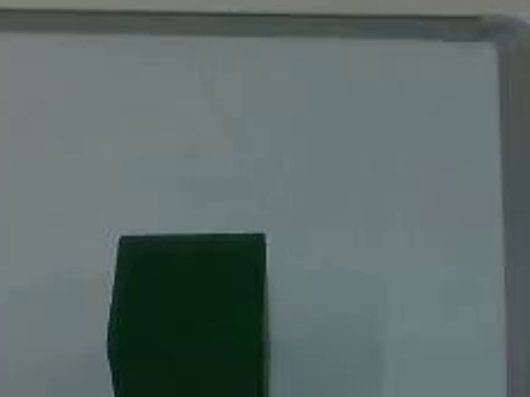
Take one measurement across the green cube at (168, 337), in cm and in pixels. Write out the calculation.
True span ≈ 4.9 cm
Edge pixels: (108, 337), (267, 337)
Span in the image = 267 − 108 = 159 px
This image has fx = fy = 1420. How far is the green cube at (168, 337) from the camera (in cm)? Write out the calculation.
Depth = focal length × true span / span in the image = 1420 × 4.9 / 159 = 43.8 cm
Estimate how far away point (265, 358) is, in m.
0.449
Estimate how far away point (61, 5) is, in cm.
64.4
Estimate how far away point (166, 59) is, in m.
0.609
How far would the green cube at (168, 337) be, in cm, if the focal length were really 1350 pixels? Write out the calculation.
Depth = focal length × true span / span in the image = 1350 × 4.9 / 159 = 41.6 cm
